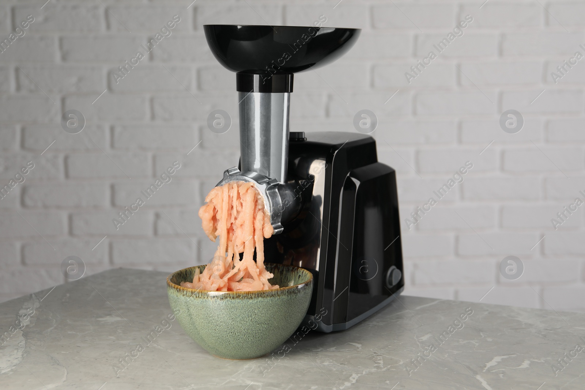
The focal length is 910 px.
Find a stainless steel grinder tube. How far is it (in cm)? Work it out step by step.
Position in the image: (264, 132)
Endpoints: (260, 91), (267, 176)
Apparent size = √((267 − 260)² + (176 − 91)²) = 85 px
Physical size ≈ 9.2 cm
Distance from the camera = focal length × physical size ÷ apparent size = 910 × 9.2 ÷ 85 = 98.5 cm
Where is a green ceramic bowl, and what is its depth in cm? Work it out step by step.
Position in the image: (241, 312)
Endpoints: (177, 318), (308, 306)
Apparent size = √((308 − 177)² + (318 − 306)²) = 132 px
Physical size ≈ 13.1 cm
Distance from the camera = focal length × physical size ÷ apparent size = 910 × 13.1 ÷ 132 = 90.3 cm
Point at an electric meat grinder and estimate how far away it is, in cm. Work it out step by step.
Position in the image: (313, 174)
Endpoints: (255, 27), (367, 314)
Apparent size = √((367 − 255)² + (314 − 27)²) = 308 px
Physical size ≈ 34.5 cm
Distance from the camera = focal length × physical size ÷ apparent size = 910 × 34.5 ÷ 308 = 101.9 cm
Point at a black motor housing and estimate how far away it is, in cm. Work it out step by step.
Position in the image: (342, 226)
Endpoints: (331, 133), (352, 324)
Apparent size = √((352 − 331)² + (324 − 133)²) = 192 px
Physical size ≈ 21.8 cm
Distance from the camera = focal length × physical size ÷ apparent size = 910 × 21.8 ÷ 192 = 103.3 cm
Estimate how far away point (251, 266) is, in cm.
96.2
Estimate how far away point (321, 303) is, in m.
1.01
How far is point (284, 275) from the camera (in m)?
1.00
